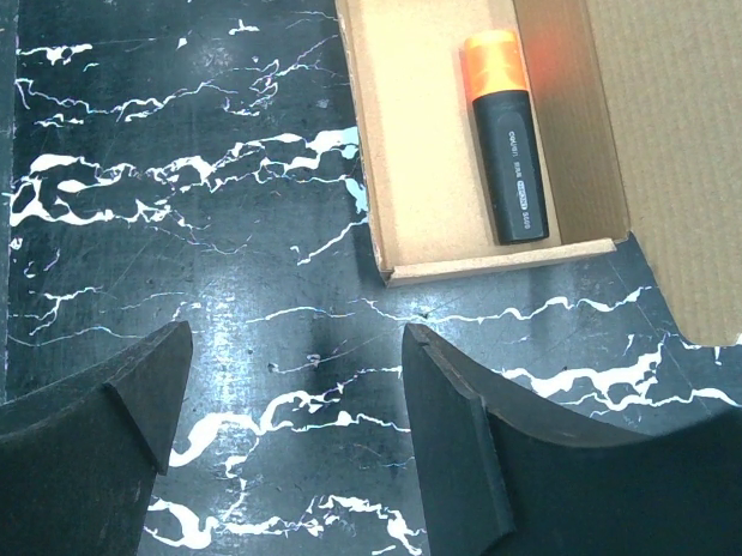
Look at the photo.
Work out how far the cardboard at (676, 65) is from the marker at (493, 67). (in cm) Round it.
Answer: approx. 8 centimetres
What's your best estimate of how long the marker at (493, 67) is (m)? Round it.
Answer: approx. 0.11 metres
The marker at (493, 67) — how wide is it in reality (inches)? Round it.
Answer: approx. 1 inch
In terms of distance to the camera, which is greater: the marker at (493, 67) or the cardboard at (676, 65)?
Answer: the marker
